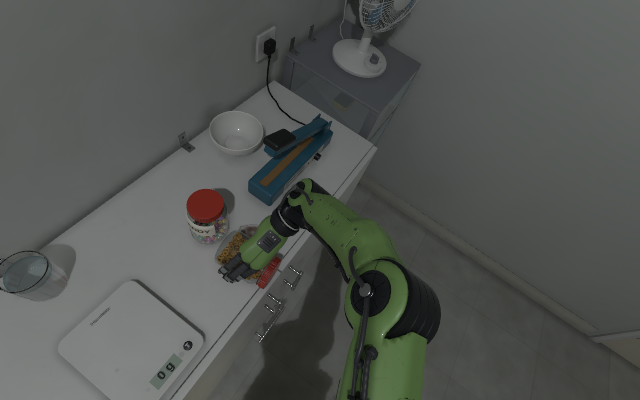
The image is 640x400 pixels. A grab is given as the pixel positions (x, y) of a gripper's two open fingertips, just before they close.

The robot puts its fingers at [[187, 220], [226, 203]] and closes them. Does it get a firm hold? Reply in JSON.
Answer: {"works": true}

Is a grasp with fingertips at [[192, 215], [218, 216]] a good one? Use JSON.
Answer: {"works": false, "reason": "too_narrow"}

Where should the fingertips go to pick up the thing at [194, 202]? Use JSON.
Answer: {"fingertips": [[185, 214], [227, 207]]}

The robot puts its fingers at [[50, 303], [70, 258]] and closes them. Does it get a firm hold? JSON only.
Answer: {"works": false, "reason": "slips"}

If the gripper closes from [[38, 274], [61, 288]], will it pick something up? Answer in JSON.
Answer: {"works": true}

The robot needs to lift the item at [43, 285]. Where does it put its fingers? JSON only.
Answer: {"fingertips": [[21, 302], [60, 260]]}

